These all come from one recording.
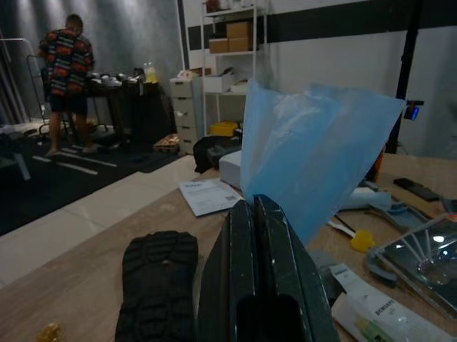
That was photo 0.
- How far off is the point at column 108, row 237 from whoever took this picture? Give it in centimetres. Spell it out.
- Forty-five centimetres.
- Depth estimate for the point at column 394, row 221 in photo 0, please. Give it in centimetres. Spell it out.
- Forty-three centimetres.
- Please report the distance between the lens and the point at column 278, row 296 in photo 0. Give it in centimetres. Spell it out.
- Six centimetres.
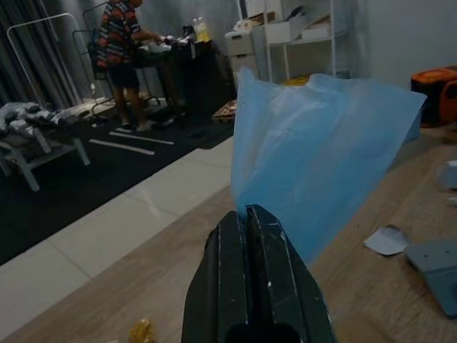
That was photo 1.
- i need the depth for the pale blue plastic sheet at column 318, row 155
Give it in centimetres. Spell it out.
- Thirteen centimetres.
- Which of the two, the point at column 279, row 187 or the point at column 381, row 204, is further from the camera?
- The point at column 381, row 204.
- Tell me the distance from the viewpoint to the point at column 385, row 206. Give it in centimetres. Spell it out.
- Forty-three centimetres.
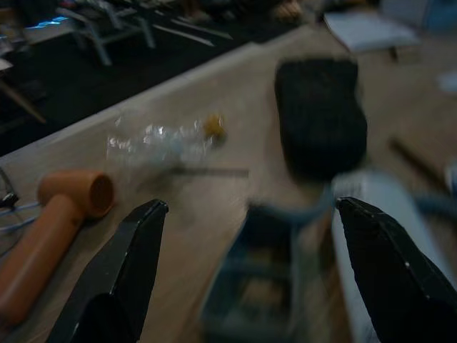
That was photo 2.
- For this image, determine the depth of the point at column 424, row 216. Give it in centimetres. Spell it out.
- Twenty centimetres.
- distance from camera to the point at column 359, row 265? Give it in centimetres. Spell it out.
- Nine centimetres.
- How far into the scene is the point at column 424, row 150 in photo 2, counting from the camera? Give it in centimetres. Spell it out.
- Twenty-five centimetres.
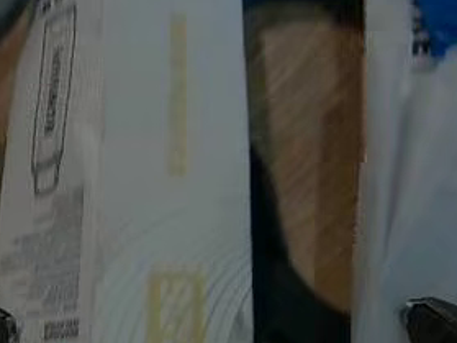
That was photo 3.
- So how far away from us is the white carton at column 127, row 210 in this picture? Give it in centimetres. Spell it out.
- Twelve centimetres.
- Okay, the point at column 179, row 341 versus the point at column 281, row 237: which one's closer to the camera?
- The point at column 179, row 341.
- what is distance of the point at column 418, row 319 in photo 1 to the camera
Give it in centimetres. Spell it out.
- Twenty-nine centimetres.
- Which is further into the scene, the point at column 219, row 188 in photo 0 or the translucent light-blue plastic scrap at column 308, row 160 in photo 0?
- The point at column 219, row 188 in photo 0.
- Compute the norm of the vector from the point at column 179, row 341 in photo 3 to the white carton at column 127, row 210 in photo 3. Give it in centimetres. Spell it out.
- Three centimetres.
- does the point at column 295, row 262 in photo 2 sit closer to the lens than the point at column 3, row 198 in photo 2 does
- Yes.
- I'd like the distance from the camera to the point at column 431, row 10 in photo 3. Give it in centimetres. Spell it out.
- Fifteen centimetres.
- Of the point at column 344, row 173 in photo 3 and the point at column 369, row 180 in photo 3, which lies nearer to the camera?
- The point at column 369, row 180 in photo 3.
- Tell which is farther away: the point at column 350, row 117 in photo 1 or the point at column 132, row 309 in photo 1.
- The point at column 132, row 309 in photo 1.
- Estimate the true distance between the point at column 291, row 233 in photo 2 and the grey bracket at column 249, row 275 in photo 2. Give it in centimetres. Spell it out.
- Four centimetres.
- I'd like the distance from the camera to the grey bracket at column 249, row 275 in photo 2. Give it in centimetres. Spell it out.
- Eighteen centimetres.
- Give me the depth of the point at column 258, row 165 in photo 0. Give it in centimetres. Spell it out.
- Twelve centimetres.
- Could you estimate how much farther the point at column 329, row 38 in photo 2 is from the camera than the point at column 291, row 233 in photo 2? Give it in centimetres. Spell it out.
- Twenty-six centimetres.
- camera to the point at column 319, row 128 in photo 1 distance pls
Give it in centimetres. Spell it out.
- Thirteen centimetres.
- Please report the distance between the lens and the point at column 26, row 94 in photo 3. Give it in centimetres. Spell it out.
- Fifteen centimetres.
